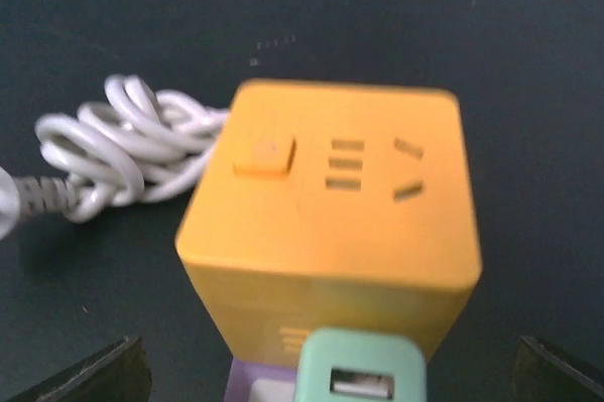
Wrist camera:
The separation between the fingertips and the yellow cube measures 3.9 centimetres.
